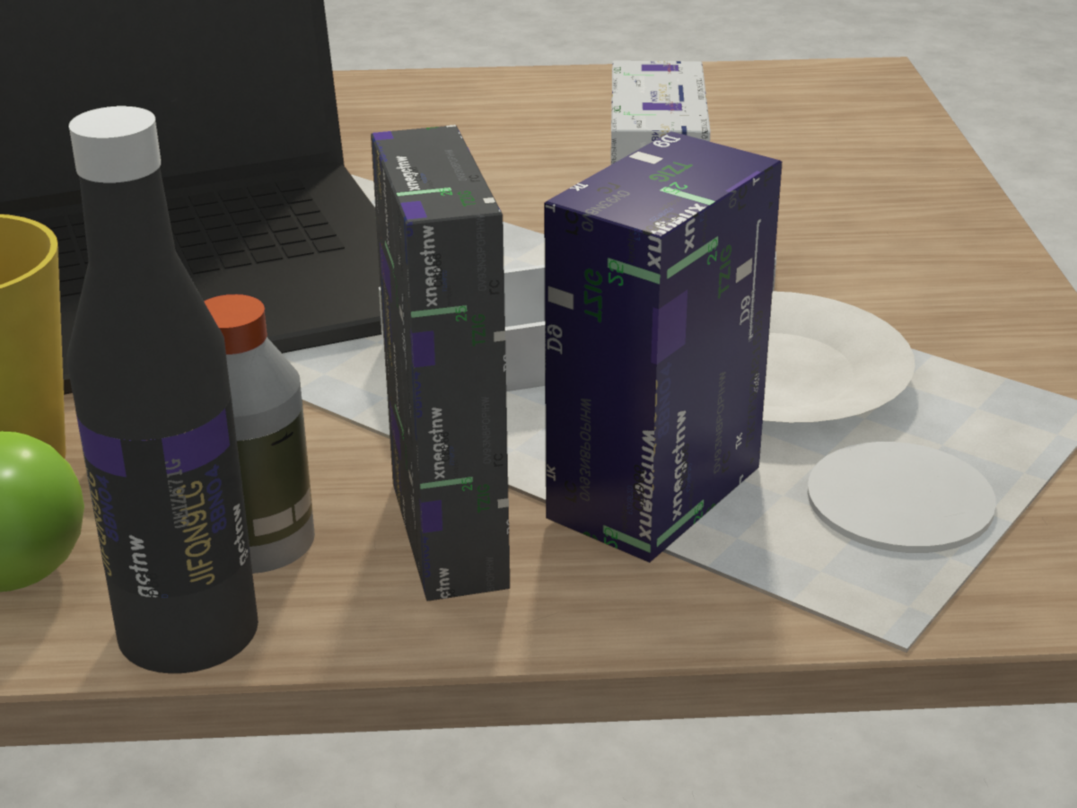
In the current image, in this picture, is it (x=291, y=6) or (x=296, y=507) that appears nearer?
(x=296, y=507)

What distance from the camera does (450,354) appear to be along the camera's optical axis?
661 millimetres

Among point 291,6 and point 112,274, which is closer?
point 112,274

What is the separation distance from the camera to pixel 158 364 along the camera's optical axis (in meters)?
0.611

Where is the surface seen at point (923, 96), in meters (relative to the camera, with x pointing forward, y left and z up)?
(1.243, -0.292, 0.232)

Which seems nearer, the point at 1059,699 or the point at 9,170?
the point at 1059,699

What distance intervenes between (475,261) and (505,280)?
26.9cm

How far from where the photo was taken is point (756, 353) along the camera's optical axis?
762 mm

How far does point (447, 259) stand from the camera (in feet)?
2.097

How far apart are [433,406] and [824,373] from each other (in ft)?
0.931

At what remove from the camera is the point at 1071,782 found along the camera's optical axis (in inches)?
57.70

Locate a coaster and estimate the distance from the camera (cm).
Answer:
[901,497], 77.7 cm

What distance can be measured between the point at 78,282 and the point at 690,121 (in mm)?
377

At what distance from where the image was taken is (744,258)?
0.722m

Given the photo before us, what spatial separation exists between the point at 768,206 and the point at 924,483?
163 millimetres

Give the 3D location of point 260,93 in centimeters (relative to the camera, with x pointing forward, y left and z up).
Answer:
(107.1, 18.1, 20.2)

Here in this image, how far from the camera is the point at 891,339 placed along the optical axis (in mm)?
889

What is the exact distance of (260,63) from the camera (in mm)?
1066
